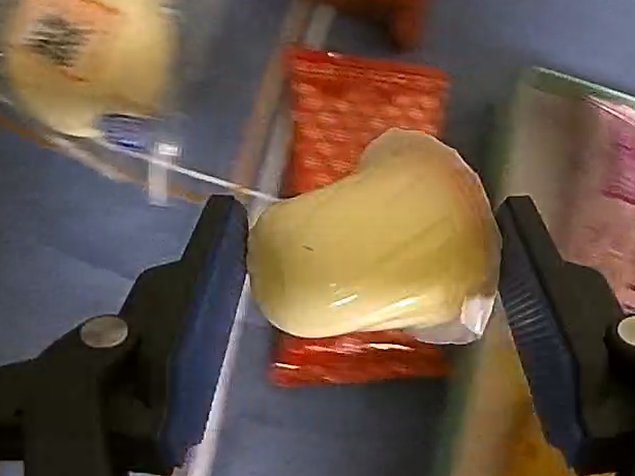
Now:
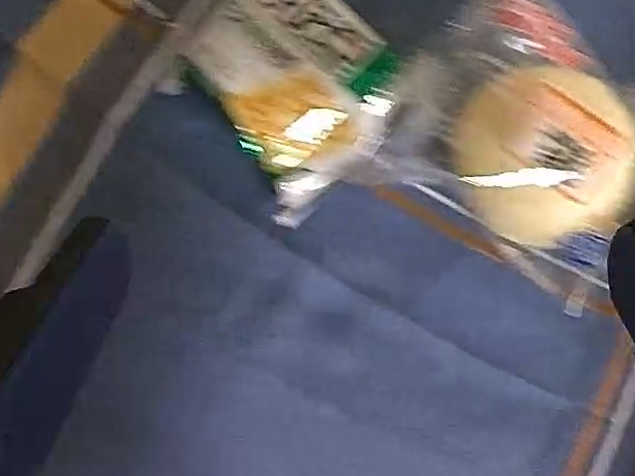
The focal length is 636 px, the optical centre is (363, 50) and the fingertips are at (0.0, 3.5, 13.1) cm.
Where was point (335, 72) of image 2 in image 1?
out of view
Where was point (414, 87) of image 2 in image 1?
out of view
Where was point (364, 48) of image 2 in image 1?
out of view
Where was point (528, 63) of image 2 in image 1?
out of view
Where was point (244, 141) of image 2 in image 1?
out of view
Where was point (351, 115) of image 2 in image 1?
out of view
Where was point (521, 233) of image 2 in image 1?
[58, 121]
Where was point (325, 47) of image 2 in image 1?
out of view
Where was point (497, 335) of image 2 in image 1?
[82, 229]
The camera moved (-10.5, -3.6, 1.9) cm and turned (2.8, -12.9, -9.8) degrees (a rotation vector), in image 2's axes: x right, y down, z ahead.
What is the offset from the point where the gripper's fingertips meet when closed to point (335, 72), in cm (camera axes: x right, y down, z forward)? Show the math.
Same point in image 1: out of view, so can't triangulate
Depth by eye ≈ 19.5 cm
Right of the camera = (x - centre x) × depth / focal length = (335 - 363) × 19.5 / 636 = -0.9 cm
Down from the camera = (y - centre y) × depth / focal length = (72 - 50) × 19.5 / 636 = 0.7 cm
From the fingertips = (right, down, depth) - fingertips = (-0.9, 0.7, 19.5) - (0.0, 3.5, 13.1) = (-0.9, -2.8, 6.4) cm
Between the fingers? no
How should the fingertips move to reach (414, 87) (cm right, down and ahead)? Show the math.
Same point in image 1: out of view, so can't triangulate
Depth by eye ≈ 18.6 cm
Right of the camera = (x - centre x) × depth / focal length = (414 - 363) × 18.6 / 636 = 1.5 cm
Down from the camera = (y - centre y) × depth / focal length = (87 - 50) × 18.6 / 636 = 1.1 cm
From the fingertips = (right, down, depth) - fingertips = (1.5, 1.1, 18.6) - (0.0, 3.5, 13.1) = (1.5, -2.4, 5.5) cm
Between the fingers? no
